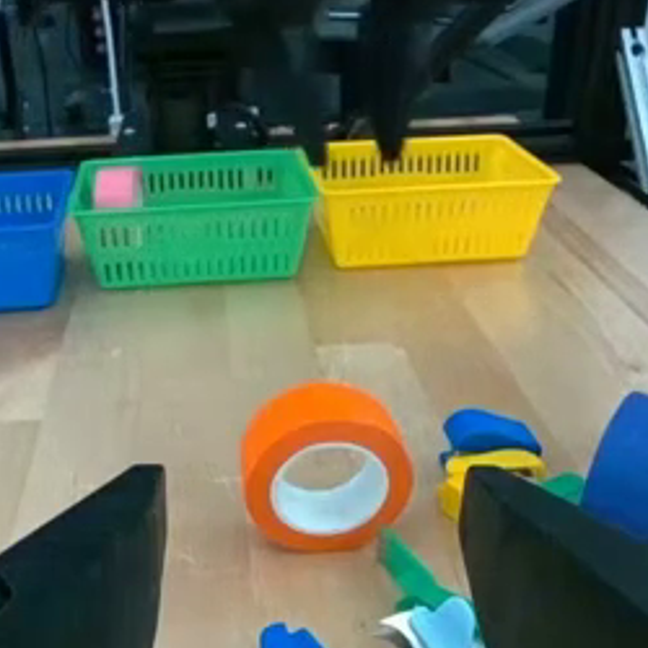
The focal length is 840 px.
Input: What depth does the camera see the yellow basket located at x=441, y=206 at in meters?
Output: 0.520
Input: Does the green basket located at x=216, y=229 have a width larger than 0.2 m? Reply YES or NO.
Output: NO
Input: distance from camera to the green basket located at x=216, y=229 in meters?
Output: 0.501
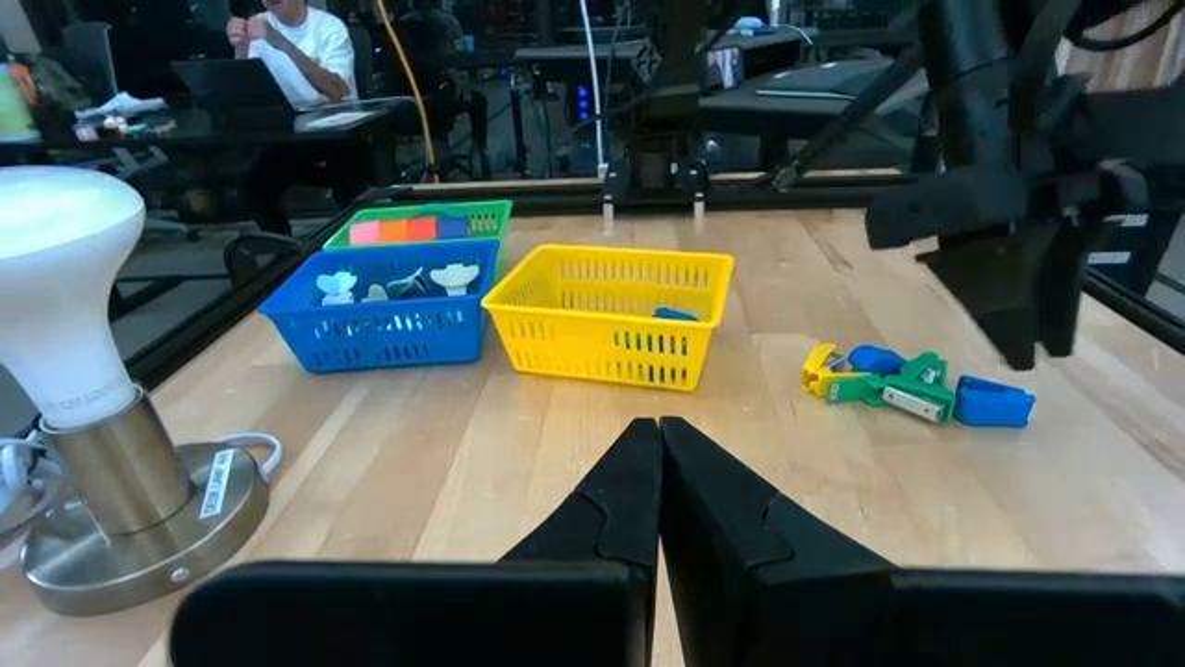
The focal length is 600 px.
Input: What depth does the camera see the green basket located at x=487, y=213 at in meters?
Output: 0.586
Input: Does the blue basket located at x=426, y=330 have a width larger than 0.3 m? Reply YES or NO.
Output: NO
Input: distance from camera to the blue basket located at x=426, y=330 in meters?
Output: 0.409
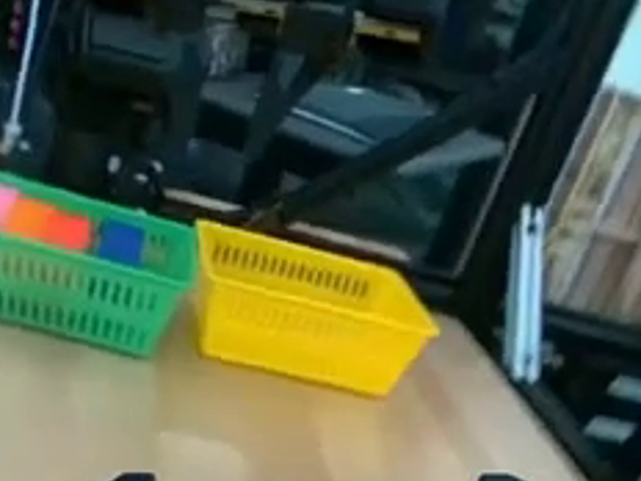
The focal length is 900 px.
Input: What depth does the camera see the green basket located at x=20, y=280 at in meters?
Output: 0.503
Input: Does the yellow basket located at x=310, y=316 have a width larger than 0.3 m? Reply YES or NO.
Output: NO
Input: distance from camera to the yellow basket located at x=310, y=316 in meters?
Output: 0.544
